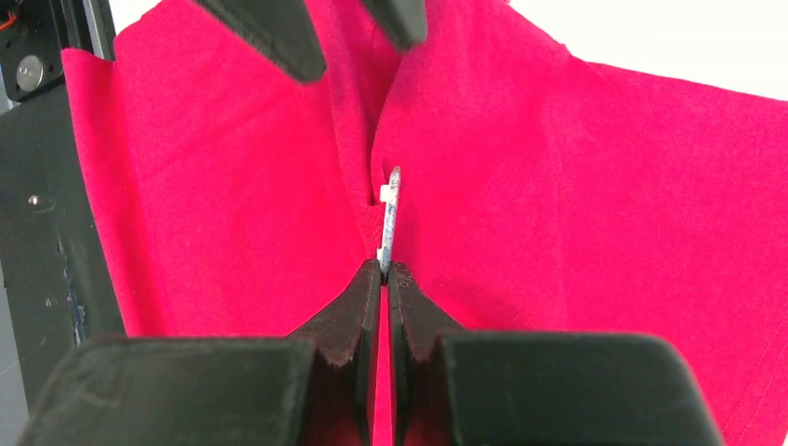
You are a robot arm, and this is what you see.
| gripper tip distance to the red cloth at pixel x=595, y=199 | 5.5 in |
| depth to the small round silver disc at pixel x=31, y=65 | 13.2 in |
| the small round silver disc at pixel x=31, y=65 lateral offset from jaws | left: 11.8 in |
